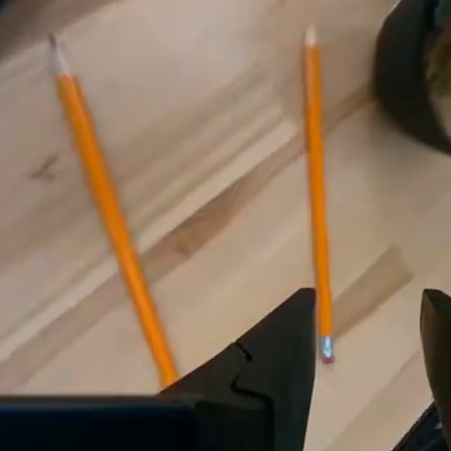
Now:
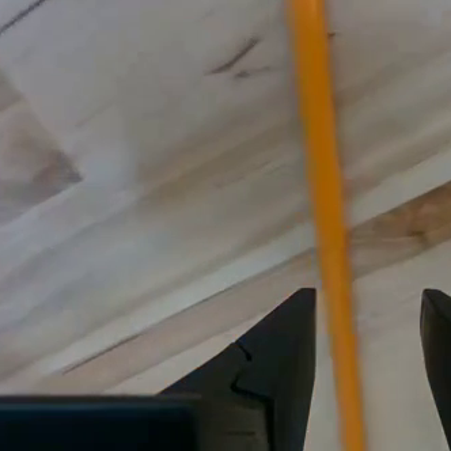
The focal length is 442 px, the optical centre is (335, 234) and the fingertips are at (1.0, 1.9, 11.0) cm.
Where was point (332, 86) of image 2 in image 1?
[108, 176]
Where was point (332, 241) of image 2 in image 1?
[129, 265]
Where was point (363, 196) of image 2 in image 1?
[142, 234]
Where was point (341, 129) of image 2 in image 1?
[119, 199]
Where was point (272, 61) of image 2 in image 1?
[69, 168]
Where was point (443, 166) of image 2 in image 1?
[182, 210]
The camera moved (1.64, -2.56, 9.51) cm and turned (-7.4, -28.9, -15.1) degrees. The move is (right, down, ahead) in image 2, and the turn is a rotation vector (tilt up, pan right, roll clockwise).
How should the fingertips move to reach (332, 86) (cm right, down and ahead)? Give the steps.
Match in image 1: (108, 176)
Lens distortion: small
With the camera's turn undone = (108, 176) rotated by (7.4, 28.9, 15.1) degrees = (371, 100)
Parallax in x = 371 - 332 = 39 px
Pixels from centre = 371 - 335 = 36 px
Depth = (focal length * move right - pixels from centre * move ahead) / parallax = (442 * 1.64 - 36 * 9.51) / 39 = (724.88 - 342.36) / 39 = 382.52 / 39 = 9.8 cm
Right of the camera = (x - centre x) * depth / focal length = (332 - 335) * 9.8 / 442 = -0.1 cm
Down from the camera = (y - centre y) * depth / focal length = (86 - 234) * 9.8 / 442 = -3.3 cm
Offset = (right, down, depth) - fingertips = (-0.1, -3.3, 9.8) - (1.0, 1.9, 11.0) = (-1.1, -5.2, -1.2) cm
Between the fingers? no
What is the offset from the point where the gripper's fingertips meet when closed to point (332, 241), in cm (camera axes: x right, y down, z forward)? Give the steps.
Match in image 1: (129, 265)
Lens distortion: small
With the camera's turn undone = (129, 265) rotated by (7.4, 28.9, 15.1) degrees = (369, 185)
Parallax in y = 185 - 241 = -56 px
Pixels from centre = 185 - 234 = -49 px
Depth = (focal length * move down - pixels from centre * move ahead) / parallax = (442 * (-2.56) - (-49) * 9.51) / (-56) = (-1131.52 - (-465.99)) / (-56) = -665.53 / (-56) = 11.9 cm
Right of the camera = (x - centre x) * depth / focal length = (332 - 335) * 11.9 / 442 = -0.1 cm
Down from the camera = (y - centre y) * depth / focal length = (241 - 234) * 11.9 / 442 = 0.2 cm
Offset = (right, down, depth) - fingertips = (-0.1, 0.2, 11.9) - (1.0, 1.9, 11.0) = (-1.1, -1.7, 0.9) cm
Between the fingers? maybe
